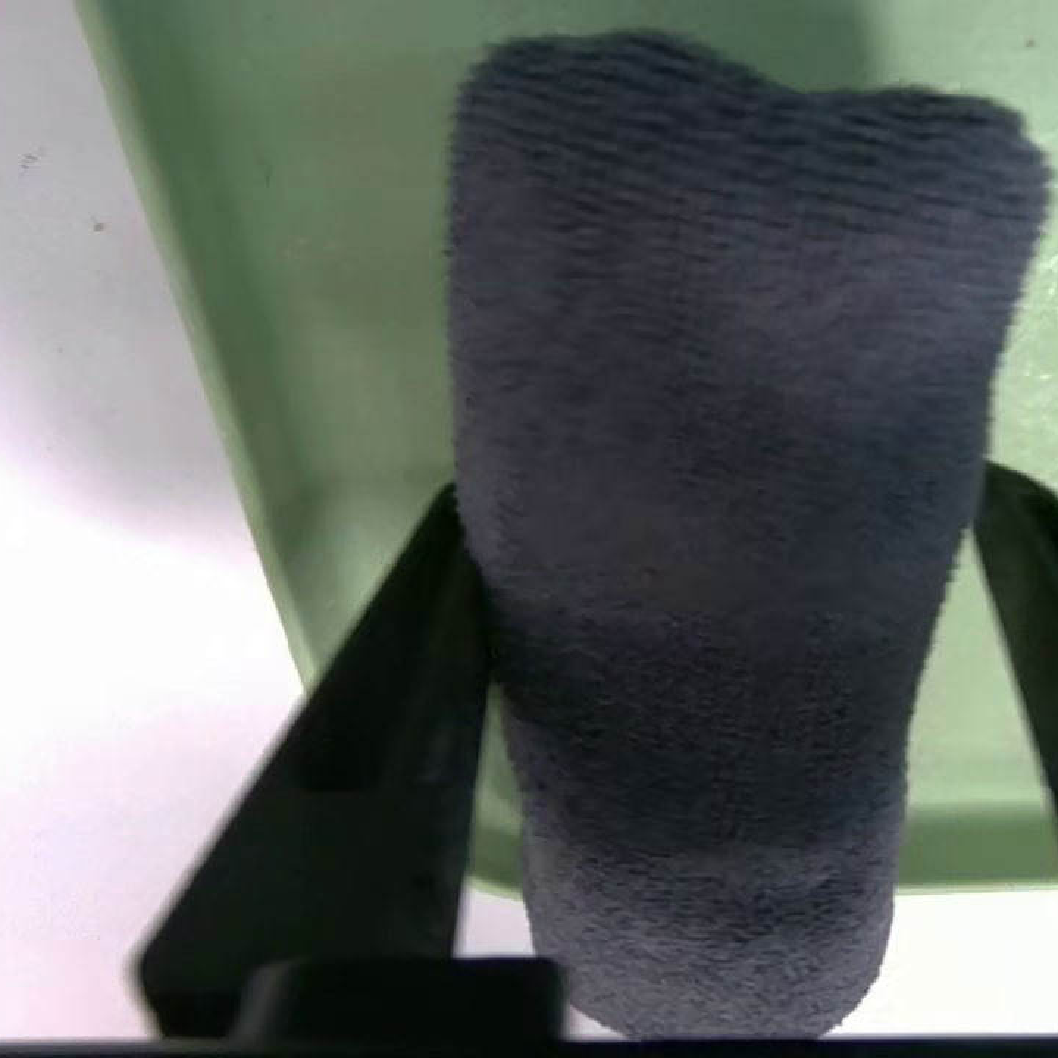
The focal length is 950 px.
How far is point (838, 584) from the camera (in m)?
0.09
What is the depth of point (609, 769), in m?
0.10
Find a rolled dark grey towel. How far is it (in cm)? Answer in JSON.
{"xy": [725, 484], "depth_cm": 8.4}
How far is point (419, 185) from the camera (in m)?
0.11
